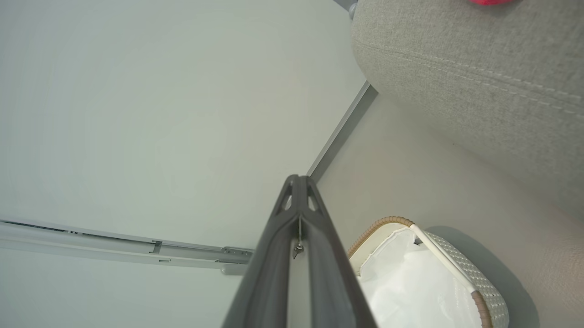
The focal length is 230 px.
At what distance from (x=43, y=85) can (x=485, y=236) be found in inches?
39.80

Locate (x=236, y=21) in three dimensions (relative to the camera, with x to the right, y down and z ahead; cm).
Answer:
(-13.6, -38.4, 53.7)

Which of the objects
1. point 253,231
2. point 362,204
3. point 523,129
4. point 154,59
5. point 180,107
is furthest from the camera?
point 253,231

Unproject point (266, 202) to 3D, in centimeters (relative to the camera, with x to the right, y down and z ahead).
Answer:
(-10.7, 9.3, 93.1)

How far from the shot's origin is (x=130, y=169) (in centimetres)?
69.3

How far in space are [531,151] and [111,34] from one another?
0.730 m

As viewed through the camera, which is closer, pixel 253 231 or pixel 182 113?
pixel 182 113

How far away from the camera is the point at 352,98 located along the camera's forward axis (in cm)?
73.4

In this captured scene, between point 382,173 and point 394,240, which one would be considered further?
point 382,173

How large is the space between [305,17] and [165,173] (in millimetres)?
624

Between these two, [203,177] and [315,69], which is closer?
[315,69]

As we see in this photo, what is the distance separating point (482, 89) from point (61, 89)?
797 mm

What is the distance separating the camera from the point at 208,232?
3.160ft

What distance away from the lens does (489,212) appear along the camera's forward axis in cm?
41.5

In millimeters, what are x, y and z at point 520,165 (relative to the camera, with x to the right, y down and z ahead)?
(191, -12, 181)

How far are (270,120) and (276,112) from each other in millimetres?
32

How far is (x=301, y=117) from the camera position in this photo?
734mm

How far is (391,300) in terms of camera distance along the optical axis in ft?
1.554

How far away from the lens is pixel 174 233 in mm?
916

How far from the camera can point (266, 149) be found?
2.546 ft

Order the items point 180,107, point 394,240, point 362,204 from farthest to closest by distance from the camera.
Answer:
point 362,204 > point 180,107 > point 394,240

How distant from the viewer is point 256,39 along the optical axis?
1.881ft

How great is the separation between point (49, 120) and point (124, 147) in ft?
0.583
